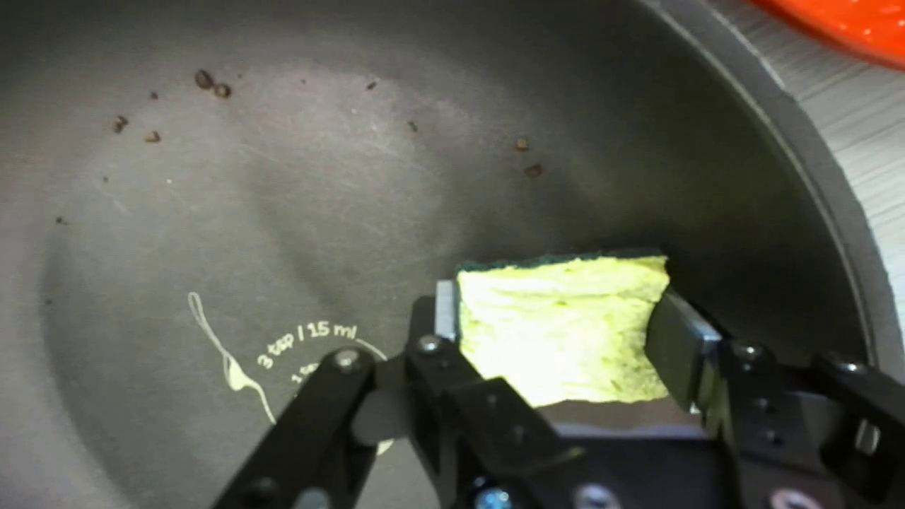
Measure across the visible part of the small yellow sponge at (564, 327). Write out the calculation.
Real span ≈ 4.3 cm
Edge pixels: (561, 262), (568, 400)
Span in the image = √((568 − 561)² + (400 − 262)²) = 138 px
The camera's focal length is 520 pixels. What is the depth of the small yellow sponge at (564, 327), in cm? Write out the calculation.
Depth = focal length × real span ÷ span in the image = 520 × 4.3 ÷ 138 = 16.2 cm
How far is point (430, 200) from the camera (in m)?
0.167
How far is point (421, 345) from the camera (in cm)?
12.3
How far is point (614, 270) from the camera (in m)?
0.153
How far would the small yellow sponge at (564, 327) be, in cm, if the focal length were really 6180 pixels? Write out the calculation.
Depth = focal length × real span ÷ span in the image = 6180 × 4.3 ÷ 138 = 192.6 cm
